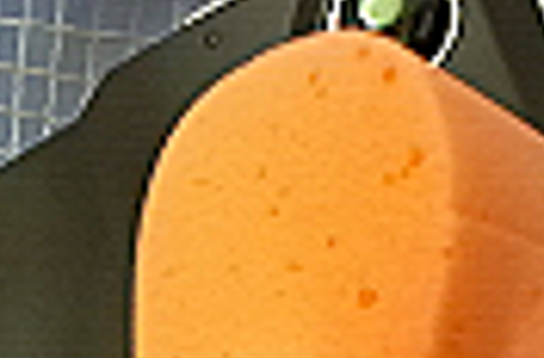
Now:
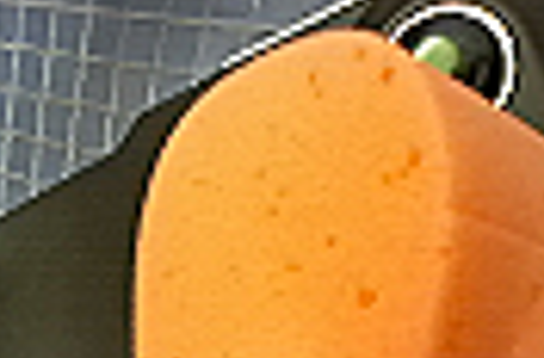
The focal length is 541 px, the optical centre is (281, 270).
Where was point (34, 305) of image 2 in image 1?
[10, 270]
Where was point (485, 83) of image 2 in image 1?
[429, 33]
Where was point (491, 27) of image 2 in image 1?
out of view
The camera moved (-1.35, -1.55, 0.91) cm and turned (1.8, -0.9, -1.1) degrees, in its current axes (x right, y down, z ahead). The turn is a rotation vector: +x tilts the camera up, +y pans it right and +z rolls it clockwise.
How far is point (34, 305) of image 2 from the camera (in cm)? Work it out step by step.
Match in image 1: (10, 270)
Lens distortion: small
Without the rotation = (10, 270) rotated by (-1.8, 0.9, 1.1) degrees = (20, 282)
Disparity in y = 282 - 305 = -23 px
Pixels from centre = 282 - 270 = 12 px
Depth = (focal length * move down - pixels from centre * move ahead) / disparity = (541 * (-1.55) - 12 * 0.91) / (-23) = (-838.55 - 10.92) / (-23) = -849.47 / (-23) = 36.9 cm
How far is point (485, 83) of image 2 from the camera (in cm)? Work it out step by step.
Match in image 1: (429, 33)
Lens distortion: small
Without the rotation = (429, 33) rotated by (-1.8, 0.9, 1.1) degrees = (441, 55)
Disparity in x = 441 - 485 = -44 px
Pixels from centre = 441 - 281 = 160 px
Depth = (focal length * move right - pixels from centre * move ahead) / disparity = (541 * (-1.35) - 160 * 0.91) / (-44) = (-730.35 - 145.6) / (-44) = -875.95 / (-44) = 19.9 cm
